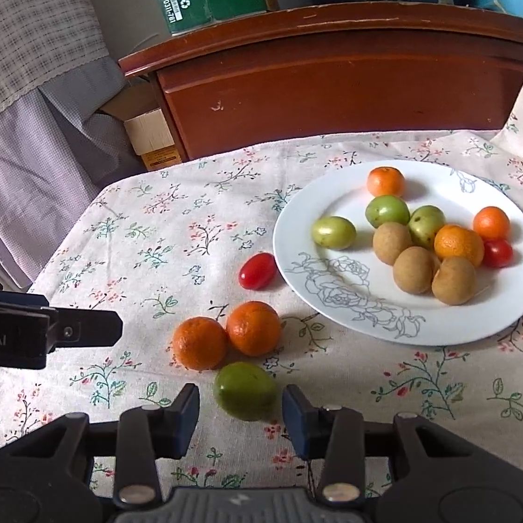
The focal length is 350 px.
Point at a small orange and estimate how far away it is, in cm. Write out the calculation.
Position in the image: (254, 328)
Opposite edges: (244, 302), (264, 354)
Span in the image = √((264 − 244)² + (354 − 302)²) = 56 px
Actual span ≈ 3.2 cm
Distance from the camera = focal length × actual span ÷ span in the image = 350 × 3.2 ÷ 56 = 20.0 cm
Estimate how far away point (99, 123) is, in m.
0.51
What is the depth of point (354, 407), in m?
0.17
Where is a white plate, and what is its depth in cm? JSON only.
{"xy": [348, 286], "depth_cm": 21.3}
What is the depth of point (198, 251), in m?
0.29
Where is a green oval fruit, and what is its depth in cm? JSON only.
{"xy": [329, 232], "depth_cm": 23.0}
